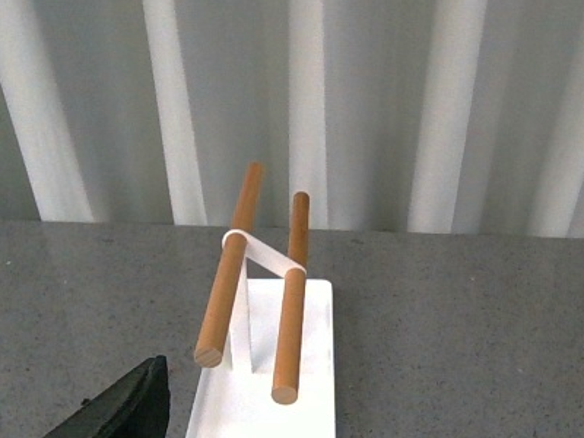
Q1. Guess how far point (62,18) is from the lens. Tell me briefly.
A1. 0.612 m from the camera.

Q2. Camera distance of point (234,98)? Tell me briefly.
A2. About 0.648 m from the camera.

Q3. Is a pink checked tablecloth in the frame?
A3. no

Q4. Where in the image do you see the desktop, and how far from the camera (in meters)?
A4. (494,397), 0.455 m

